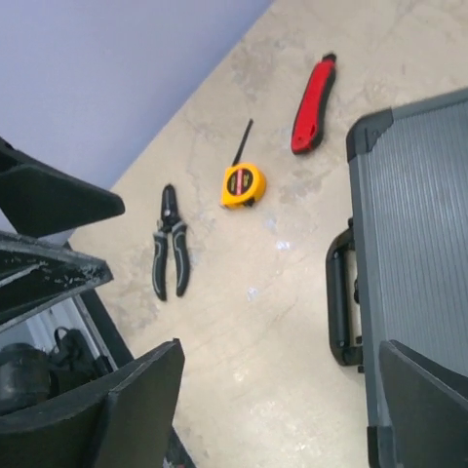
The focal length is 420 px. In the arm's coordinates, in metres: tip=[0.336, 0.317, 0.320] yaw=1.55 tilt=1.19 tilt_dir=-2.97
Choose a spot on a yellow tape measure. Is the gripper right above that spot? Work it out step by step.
Yellow tape measure: at (244, 184)
Where the gripper would land: (418, 392)
Error right in the picture ~ -0.184 m
Error up in the picture ~ 0.260 m
Picture right, in the arm's axes = (cos(yaw), sin(yaw)) = (cos(1.55), sin(1.55)) = (0.021, 1.000)
Picture up, in the arm's axes = (-sin(yaw), cos(yaw)) = (-1.000, 0.021)
Move = error right * picture right + error up * picture up = -0.184 * (0.021, 1.000) + 0.260 * (-1.000, 0.021) = (-0.264, -0.179) m
New position = tip + move = (0.336, 0.317) + (-0.264, -0.179) = (0.072, 0.138) m
Distance to move = sqrt((-0.264)**2 + (-0.179)**2) = 0.319 m
Lined up (within 0.02 m)? 0.319 >= 0.02, so no
